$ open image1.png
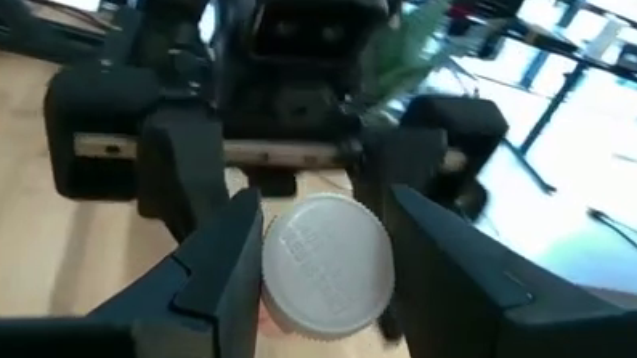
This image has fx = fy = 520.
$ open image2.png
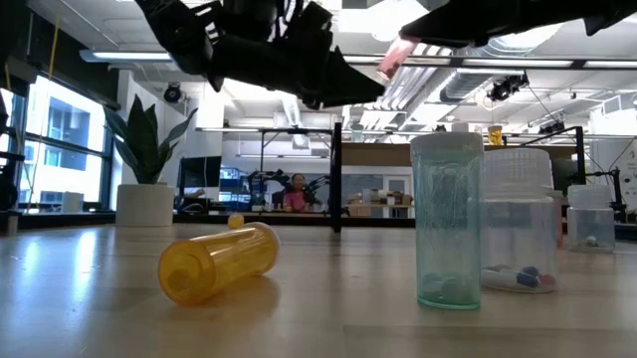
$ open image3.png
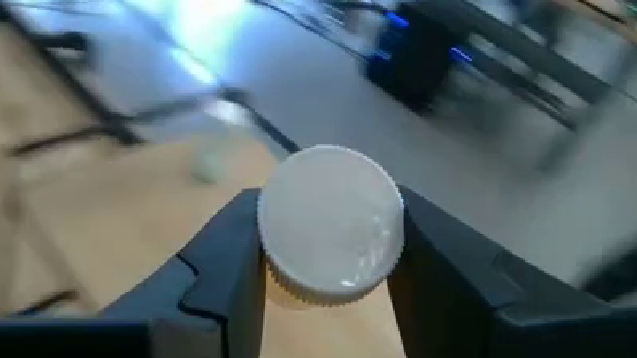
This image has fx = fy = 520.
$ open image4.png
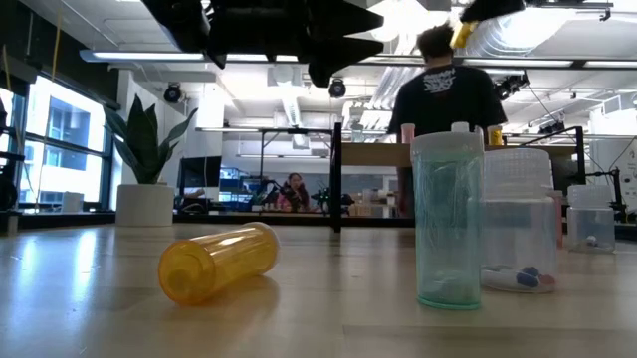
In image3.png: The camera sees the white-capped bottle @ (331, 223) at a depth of 0.09 meters.
